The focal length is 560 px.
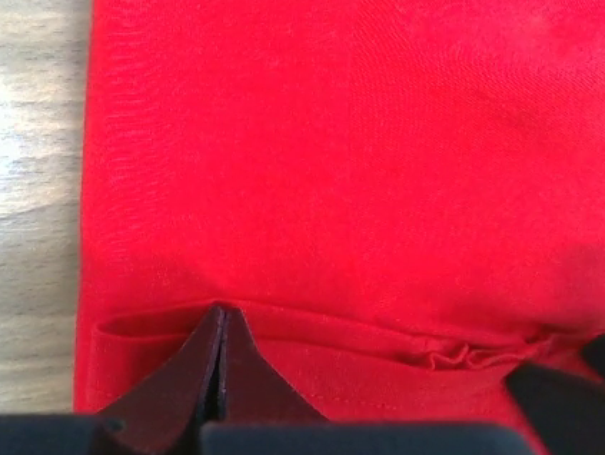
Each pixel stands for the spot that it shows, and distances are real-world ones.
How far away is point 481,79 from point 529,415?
0.098m

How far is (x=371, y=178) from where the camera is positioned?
15.7cm

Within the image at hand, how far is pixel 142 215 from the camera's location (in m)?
0.135

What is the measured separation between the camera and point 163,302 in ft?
0.462

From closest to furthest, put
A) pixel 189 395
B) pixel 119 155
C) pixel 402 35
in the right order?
pixel 189 395
pixel 119 155
pixel 402 35

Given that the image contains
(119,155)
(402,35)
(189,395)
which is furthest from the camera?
(402,35)

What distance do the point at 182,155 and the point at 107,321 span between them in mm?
46

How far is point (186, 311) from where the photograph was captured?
0.143 metres

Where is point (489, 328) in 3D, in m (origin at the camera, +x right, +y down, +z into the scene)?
(0.058, 0.032, 0.181)

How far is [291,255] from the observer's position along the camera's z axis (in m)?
0.151

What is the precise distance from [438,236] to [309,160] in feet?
0.153

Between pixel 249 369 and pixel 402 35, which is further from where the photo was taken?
pixel 402 35

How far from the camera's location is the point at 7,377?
0.441 feet

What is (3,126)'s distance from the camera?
124 mm

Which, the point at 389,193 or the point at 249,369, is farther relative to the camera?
the point at 389,193

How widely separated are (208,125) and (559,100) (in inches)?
4.07

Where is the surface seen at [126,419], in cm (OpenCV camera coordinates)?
(-2.4, 2.6, 7.4)

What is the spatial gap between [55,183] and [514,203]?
13.2cm

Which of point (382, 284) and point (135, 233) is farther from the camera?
point (382, 284)

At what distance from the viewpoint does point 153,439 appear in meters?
0.064

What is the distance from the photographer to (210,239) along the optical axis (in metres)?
0.142

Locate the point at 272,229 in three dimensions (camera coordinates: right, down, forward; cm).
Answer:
(-0.8, 0.1, 14.8)

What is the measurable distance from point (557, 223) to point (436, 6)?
79mm
